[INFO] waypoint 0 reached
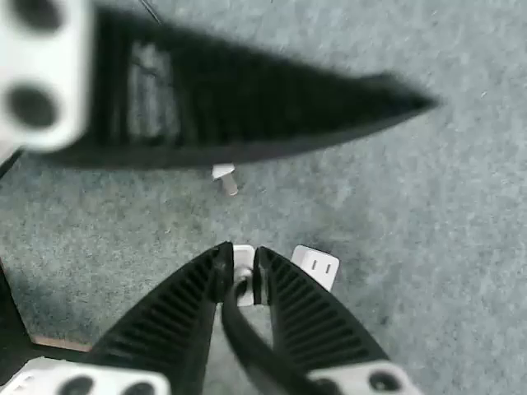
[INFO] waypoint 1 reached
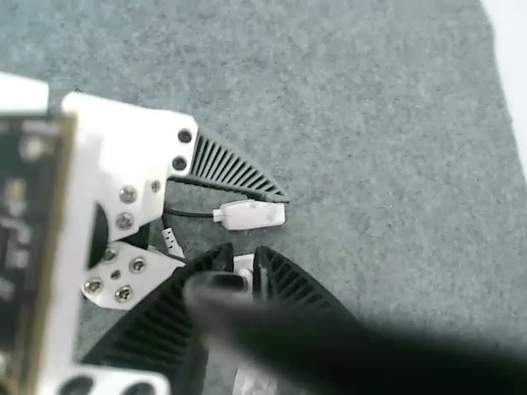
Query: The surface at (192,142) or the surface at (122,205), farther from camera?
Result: the surface at (192,142)
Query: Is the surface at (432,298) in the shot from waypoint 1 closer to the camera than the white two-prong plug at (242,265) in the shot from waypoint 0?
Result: no
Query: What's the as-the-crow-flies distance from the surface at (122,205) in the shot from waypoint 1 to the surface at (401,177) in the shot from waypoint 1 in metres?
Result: 0.308 m
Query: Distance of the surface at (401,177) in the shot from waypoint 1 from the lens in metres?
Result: 0.368 m
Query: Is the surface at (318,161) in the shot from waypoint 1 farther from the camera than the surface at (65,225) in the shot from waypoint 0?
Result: yes
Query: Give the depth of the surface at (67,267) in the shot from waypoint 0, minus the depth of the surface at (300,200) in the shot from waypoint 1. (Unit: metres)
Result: -0.081 m
